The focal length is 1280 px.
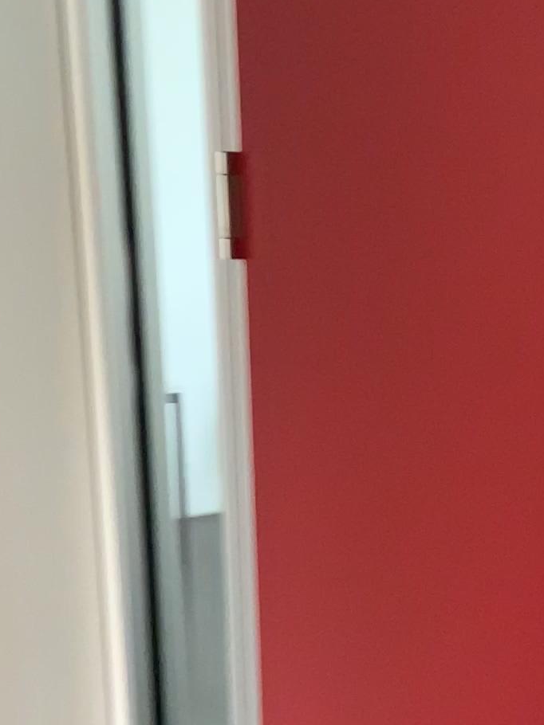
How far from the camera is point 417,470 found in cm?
118

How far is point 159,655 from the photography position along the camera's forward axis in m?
2.10

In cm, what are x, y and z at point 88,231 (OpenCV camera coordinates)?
(-28, -20, 202)

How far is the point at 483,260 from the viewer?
1054 mm

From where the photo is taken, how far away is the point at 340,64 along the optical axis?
126 centimetres

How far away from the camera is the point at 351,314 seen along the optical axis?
1.26 meters

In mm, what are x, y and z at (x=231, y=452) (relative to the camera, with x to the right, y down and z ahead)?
(-58, 131, 1866)

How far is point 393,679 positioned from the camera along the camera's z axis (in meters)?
1.28

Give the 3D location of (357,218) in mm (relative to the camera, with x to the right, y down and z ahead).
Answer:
(83, -138, 1238)

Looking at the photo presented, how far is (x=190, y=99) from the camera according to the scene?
1.89 metres

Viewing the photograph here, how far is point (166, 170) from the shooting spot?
6.37ft

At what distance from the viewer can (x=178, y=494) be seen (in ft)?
6.72
